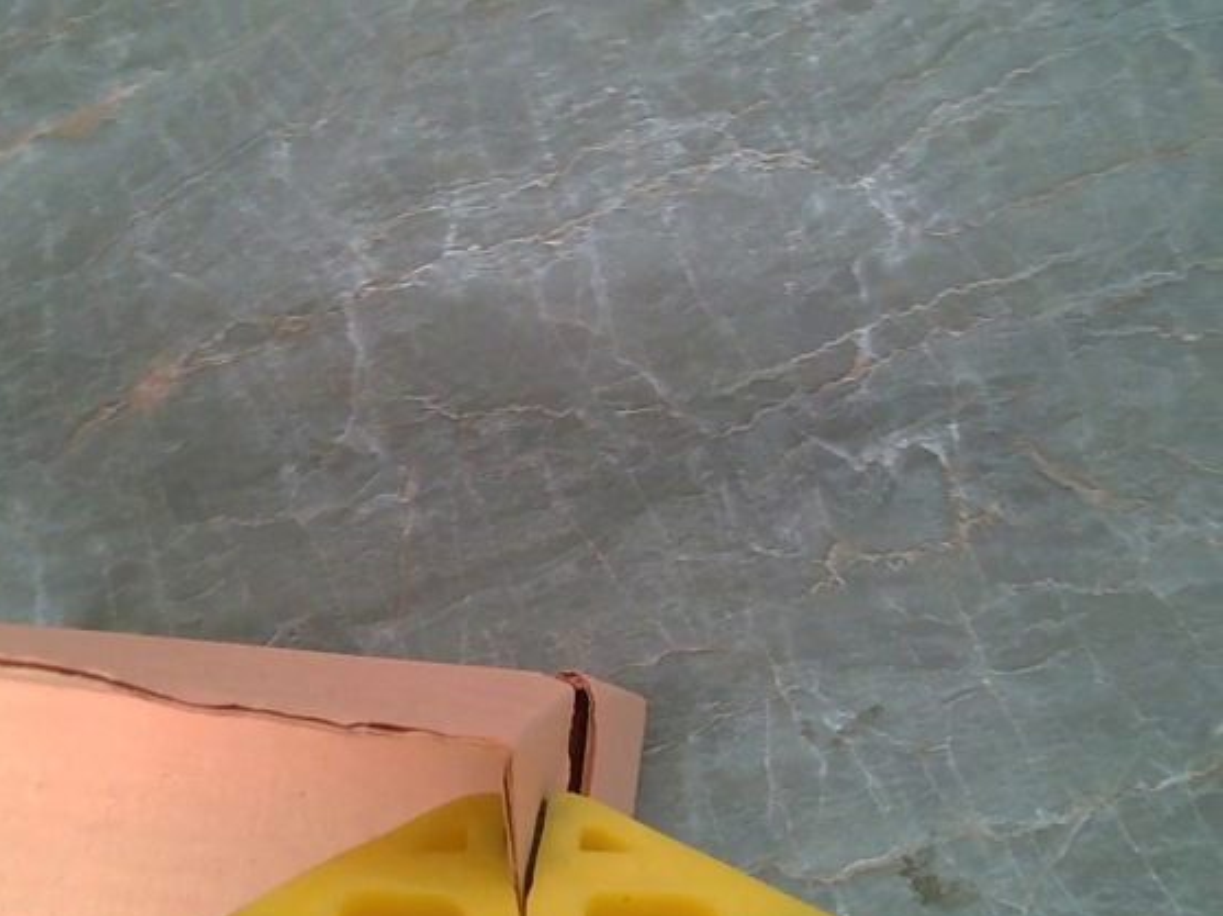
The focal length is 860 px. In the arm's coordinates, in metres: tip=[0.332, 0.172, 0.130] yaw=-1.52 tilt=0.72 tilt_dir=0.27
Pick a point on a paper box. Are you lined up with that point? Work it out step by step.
Paper box: at (84, 794)
Where the gripper would land if lowered vertically: (619, 788)
Gap right in the image ≈ -0.062 m
Gap up in the image ≈ 0.004 m
Image right, in the arm's axes = (cos(yaw), sin(yaw)) = (cos(-1.52), sin(-1.52)) = (0.051, -0.999)
Image up, in the arm's axes = (-sin(yaw), cos(yaw)) = (0.999, 0.051)
Move = gap right × image right + gap up × image up = -0.062 × (0.051, -0.999) + 0.004 × (0.999, 0.051) = (0.001, 0.062) m
Goal = tip + move = (0.332, 0.172) + (0.001, 0.062) = (0.333, 0.234) m
Length of the move = √(0.001² + 0.062²) = 0.062 m
Lined up (within 0.02 m)? 0.062 ≥ 0.02, so no
